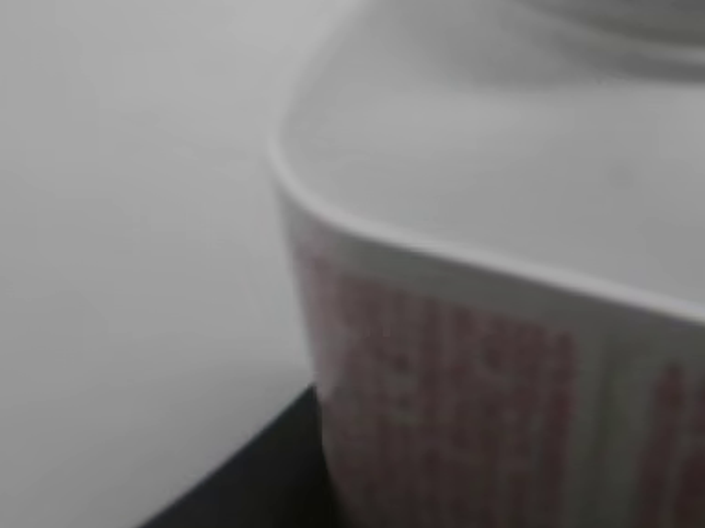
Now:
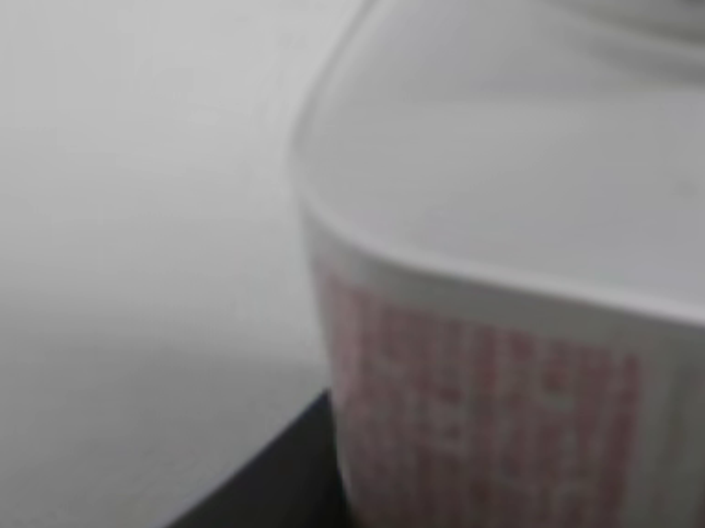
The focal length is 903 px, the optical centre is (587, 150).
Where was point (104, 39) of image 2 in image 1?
[207, 39]
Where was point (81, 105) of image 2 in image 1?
[191, 98]
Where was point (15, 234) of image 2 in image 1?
[139, 210]
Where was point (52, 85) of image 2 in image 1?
[163, 79]
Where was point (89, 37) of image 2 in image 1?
[193, 37]
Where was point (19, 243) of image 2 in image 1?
[143, 218]
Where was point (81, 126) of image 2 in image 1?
[192, 115]
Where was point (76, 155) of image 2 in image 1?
[189, 141]
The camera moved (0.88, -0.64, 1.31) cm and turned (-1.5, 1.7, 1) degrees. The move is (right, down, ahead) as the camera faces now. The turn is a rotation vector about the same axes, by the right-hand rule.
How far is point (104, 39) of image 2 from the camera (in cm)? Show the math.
Same point in image 1: (207, 39)
Lens distortion: small
Without the rotation = (207, 39) rotated by (1.5, -1.7, -1) degrees = (172, 20)
Parallax in x = 172 − 104 = 68 px
Pixels from centre = 172 − 587 = -415 px
Depth = (focal length × move right − pixels from centre × move ahead) / parallax = (903 × 0.88 − (-415) × 1.31) / 68 = (794.64 − (-543.65)) / 68 = 1338.29 / 68 = 19.7 cm
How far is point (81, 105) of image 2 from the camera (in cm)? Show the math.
Same point in image 1: (191, 98)
Lens distortion: small
Without the rotation = (191, 98) rotated by (1.5, -1.7, -1) degrees = (157, 81)
Parallax in x = 157 − 81 = 76 px
Pixels from centre = 157 − 587 = -430 px
Depth = (focal length × move right − pixels from centre × move ahead) / parallax = (903 × 0.88 − (-430) × 1.31) / 76 = (794.64 − (-563.3)) / 76 = 1357.94 / 76 = 17.9 cm
